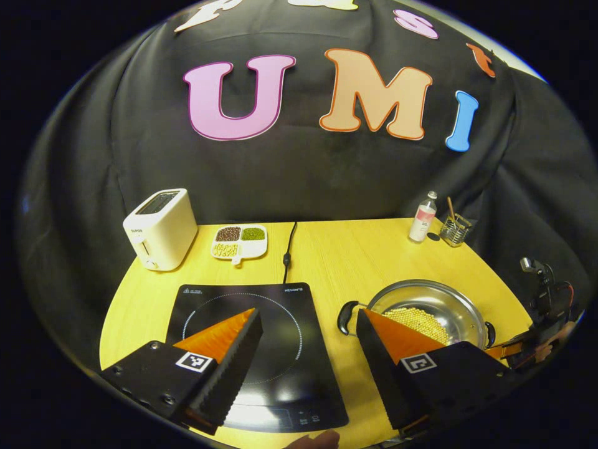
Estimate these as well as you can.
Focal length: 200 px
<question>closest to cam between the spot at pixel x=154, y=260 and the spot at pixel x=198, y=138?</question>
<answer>the spot at pixel x=154, y=260</answer>
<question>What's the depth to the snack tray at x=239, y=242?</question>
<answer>52.7 cm</answer>
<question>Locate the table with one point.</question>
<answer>x=341, y=255</answer>
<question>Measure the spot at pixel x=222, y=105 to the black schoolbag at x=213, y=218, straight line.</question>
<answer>black schoolbag not found</answer>
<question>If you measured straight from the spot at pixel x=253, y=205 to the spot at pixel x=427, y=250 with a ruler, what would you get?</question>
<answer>57.2 cm</answer>
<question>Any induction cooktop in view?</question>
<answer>yep</answer>
